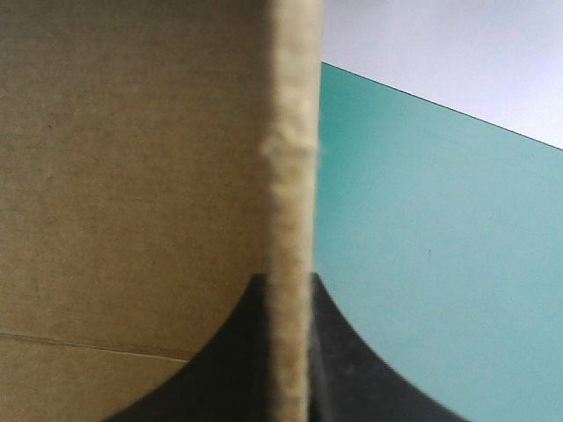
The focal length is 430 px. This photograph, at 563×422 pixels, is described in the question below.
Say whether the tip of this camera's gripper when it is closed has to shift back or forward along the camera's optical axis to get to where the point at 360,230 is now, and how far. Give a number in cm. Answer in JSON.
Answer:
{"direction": "forward", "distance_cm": 39.6}

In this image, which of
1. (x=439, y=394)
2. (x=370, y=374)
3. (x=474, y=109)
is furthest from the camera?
(x=474, y=109)

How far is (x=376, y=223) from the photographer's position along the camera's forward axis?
1.711 feet

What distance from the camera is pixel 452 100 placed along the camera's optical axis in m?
0.608

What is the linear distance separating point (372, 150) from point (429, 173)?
7.8 centimetres

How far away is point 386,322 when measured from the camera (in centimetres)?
46.0

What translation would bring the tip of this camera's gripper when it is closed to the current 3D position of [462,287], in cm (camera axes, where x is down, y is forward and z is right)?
(7.3, 35.1, 19.5)

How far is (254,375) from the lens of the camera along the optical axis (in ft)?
0.237

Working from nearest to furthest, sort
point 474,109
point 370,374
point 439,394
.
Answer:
point 370,374 → point 439,394 → point 474,109

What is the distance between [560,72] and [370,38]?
27.1 cm

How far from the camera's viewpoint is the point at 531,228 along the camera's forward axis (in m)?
0.505

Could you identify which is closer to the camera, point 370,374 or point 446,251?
point 370,374

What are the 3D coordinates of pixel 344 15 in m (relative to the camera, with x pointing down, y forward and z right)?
(-0.271, 0.676, 0.099)

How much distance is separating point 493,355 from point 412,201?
0.612 feet

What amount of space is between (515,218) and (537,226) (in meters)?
0.024

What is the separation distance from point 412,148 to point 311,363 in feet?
1.752

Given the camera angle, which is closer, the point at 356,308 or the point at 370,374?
the point at 370,374

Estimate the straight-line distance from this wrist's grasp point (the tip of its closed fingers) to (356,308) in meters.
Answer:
0.369

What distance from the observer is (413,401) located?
0.214ft

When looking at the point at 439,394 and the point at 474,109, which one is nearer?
the point at 439,394

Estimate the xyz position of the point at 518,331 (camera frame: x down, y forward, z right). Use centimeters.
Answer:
(14.4, 44.6, 24.2)

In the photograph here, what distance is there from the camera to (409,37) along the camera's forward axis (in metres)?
0.663

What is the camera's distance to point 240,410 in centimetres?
6.1

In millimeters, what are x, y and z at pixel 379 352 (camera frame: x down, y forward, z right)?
(164, 444, 101)

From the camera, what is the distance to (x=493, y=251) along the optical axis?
1.619 ft

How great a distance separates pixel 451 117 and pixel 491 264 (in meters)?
0.215

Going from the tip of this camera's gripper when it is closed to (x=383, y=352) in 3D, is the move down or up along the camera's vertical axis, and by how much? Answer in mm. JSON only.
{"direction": "down", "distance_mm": 132}
